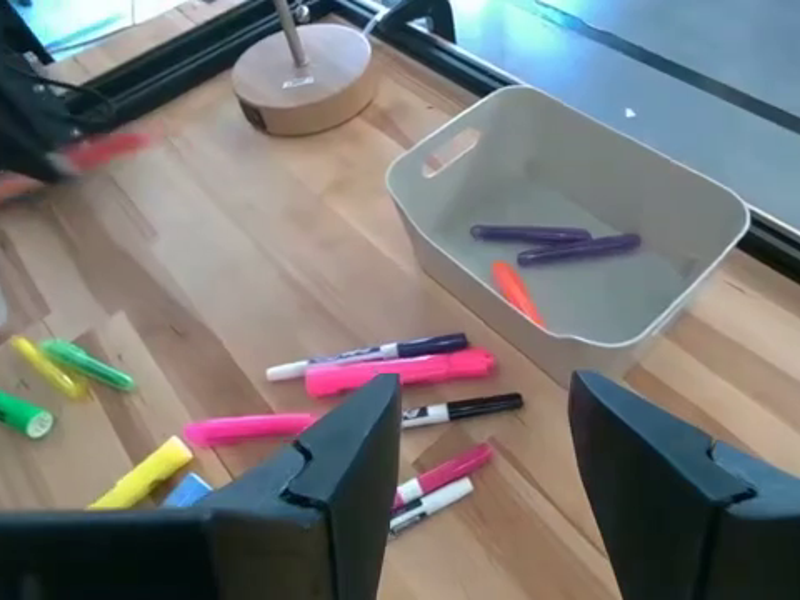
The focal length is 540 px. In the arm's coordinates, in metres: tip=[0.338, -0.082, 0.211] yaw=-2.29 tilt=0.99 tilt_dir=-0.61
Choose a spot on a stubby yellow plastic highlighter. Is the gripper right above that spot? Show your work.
Stubby yellow plastic highlighter: at (72, 384)
Spot straight below the gripper: (527, 573)
Error right in the image ≈ -0.307 m
Error up in the image ≈ 0.121 m
Image right, in the arm's axes = (cos(yaw), sin(yaw)) = (cos(-2.29), sin(-2.29)) = (-0.659, -0.752)
Image up, in the arm's axes = (-sin(yaw), cos(yaw)) = (0.752, -0.659)
Move = error right * image right + error up * image up = -0.307 * (-0.659, -0.752) + 0.121 * (0.752, -0.659) = (0.293, 0.151) m
Goal = tip + move = (0.338, -0.082) + (0.293, 0.151) = (0.631, 0.069) m
Length of the move = sqrt(0.293^2 + 0.151^2) = 0.330 m
Lined up (within 0.02 m)? 0.330 >= 0.02, so no
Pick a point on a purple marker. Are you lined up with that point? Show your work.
Purple marker: at (605, 247)
Spot straight below the gripper: (527, 573)
Error right in the image ≈ 0.075 m
Error up in the image ≈ 0.210 m
Image right, in the arm's axes = (cos(yaw), sin(yaw)) = (cos(-2.29), sin(-2.29)) = (-0.659, -0.752)
Image up, in the arm's axes = (-sin(yaw), cos(yaw)) = (0.752, -0.659)
Move = error right * image right + error up * image up = 0.075 * (-0.659, -0.752) + 0.210 * (0.752, -0.659) = (0.108, -0.195) m
Goal = tip + move = (0.338, -0.082) + (0.108, -0.195) = (0.446, -0.277) m
Length of the move = sqrt(0.108^2 + (-0.195)^2) = 0.223 m
Lined up (within 0.02 m)? 0.223 >= 0.02, so no
